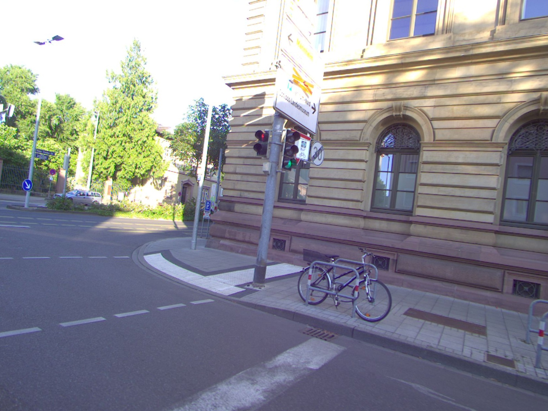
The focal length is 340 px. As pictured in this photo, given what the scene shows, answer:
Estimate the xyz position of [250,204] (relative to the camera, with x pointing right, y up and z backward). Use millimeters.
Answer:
(-787, 17, -11172)

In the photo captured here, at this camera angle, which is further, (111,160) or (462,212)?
(111,160)

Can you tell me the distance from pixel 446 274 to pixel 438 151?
2907 mm

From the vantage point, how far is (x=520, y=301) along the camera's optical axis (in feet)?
23.3

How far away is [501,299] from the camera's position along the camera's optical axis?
7.26m

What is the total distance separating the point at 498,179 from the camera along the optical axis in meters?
7.66

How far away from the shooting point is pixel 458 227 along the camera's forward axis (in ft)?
26.1

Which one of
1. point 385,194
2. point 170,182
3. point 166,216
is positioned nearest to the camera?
point 385,194

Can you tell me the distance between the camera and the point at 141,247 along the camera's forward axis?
11.6m

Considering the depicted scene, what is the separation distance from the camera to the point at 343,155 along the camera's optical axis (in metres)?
9.60

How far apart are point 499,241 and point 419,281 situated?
6.60 ft

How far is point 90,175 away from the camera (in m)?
38.4

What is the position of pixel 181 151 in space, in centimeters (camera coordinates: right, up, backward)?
(-743, 415, -2738)

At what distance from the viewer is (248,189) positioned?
444 inches

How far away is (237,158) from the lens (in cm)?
1171

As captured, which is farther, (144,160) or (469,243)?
(144,160)

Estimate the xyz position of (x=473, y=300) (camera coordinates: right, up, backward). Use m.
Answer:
(4.49, -2.05, -7.49)

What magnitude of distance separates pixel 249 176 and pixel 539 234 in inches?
311

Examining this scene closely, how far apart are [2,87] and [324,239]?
69864 millimetres

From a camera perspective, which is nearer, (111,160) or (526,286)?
(526,286)

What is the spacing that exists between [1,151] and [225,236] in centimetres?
3260

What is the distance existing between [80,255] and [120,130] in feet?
113

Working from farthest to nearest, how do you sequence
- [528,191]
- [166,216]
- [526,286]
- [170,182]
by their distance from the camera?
1. [170,182]
2. [166,216]
3. [528,191]
4. [526,286]
